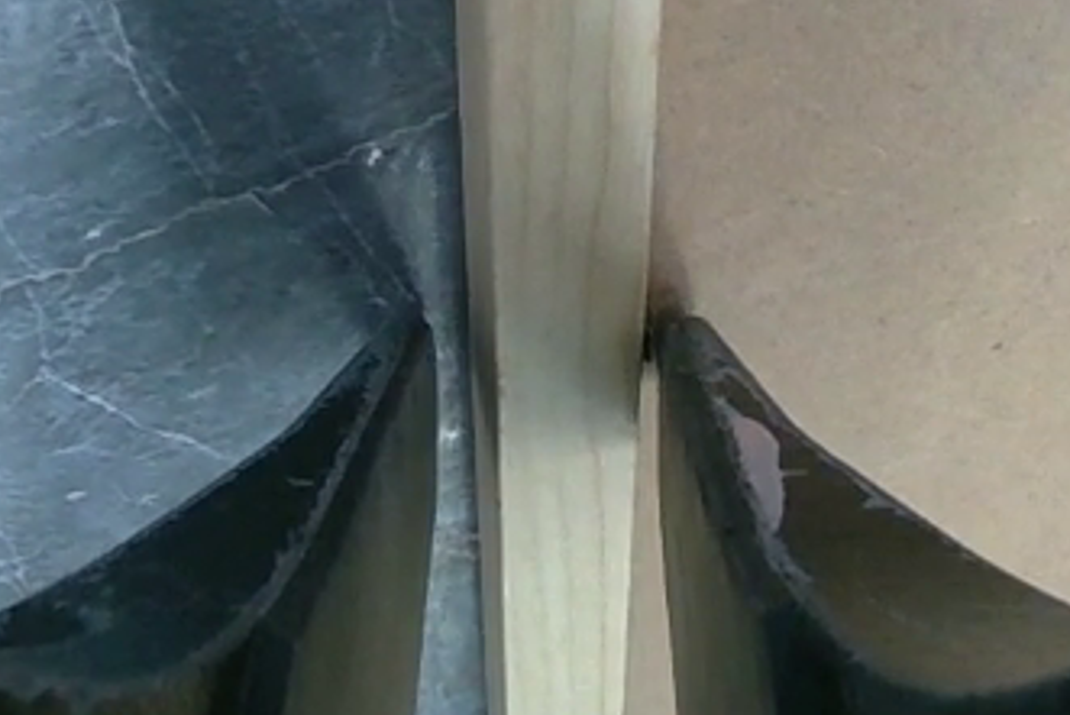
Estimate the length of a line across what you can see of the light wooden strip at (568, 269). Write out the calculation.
Actual span ≈ 1.7 cm
Opposite edges: (469, 273), (643, 266)
Span in the image = √((643 - 469)² + (273 - 266)²) = 174 px
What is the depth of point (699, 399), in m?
0.12
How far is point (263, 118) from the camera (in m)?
0.13
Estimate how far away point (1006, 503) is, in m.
0.18
